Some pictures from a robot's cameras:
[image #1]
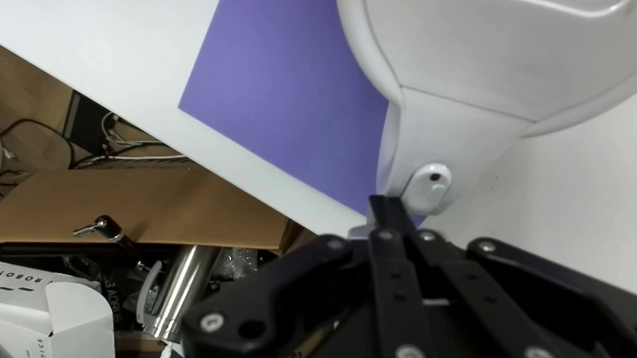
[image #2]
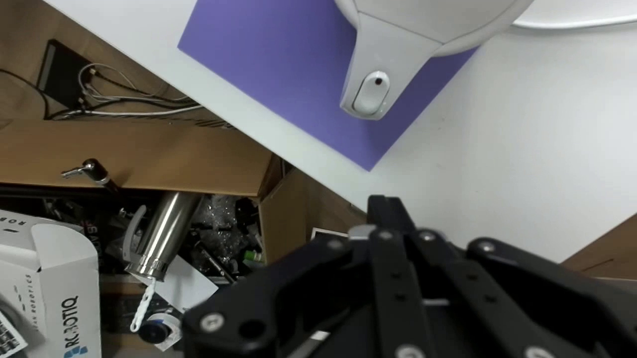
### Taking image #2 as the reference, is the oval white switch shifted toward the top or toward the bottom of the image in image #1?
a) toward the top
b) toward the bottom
b

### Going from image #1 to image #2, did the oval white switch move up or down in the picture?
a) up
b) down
a

